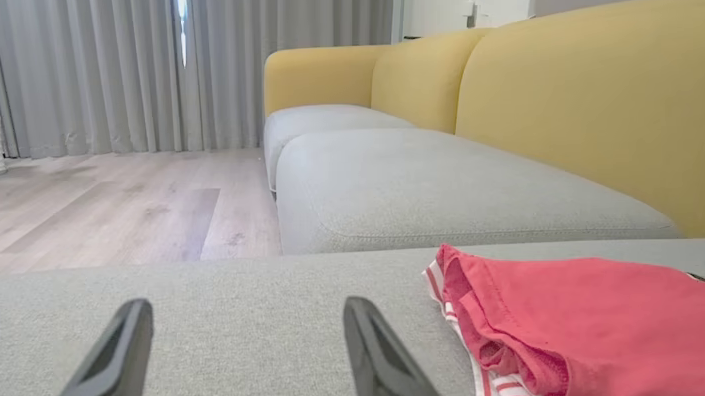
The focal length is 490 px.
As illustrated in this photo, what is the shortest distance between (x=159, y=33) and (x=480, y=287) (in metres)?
3.65

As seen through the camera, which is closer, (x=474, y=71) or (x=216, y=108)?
(x=474, y=71)

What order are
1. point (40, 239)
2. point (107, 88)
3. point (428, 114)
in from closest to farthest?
point (40, 239) → point (428, 114) → point (107, 88)

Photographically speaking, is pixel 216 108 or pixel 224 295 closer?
pixel 224 295

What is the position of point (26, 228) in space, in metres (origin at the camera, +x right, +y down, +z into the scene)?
(-1.280, 0.100, 1.729)

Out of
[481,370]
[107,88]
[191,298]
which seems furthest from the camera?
[107,88]

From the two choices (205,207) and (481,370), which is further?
(205,207)

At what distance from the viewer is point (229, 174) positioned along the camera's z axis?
2716mm

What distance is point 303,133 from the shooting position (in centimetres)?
172.6

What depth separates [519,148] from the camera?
1368 millimetres

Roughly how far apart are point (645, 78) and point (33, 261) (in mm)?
1609

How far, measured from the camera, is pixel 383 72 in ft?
8.70

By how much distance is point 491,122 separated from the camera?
153.8 centimetres

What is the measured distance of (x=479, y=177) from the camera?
0.90 meters

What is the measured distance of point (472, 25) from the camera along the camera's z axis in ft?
7.93

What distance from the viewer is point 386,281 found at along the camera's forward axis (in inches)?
16.64

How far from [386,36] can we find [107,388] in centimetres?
386.3

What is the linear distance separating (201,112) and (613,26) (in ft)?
9.79

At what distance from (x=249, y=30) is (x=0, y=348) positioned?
3.53 meters

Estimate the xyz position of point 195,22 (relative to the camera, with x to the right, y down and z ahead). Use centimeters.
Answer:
(-109.7, -123.3, 347.4)

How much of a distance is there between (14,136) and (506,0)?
3326 mm

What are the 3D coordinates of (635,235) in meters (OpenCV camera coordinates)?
(0.391, 0.057, 0.774)

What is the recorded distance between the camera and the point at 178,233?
1704 millimetres
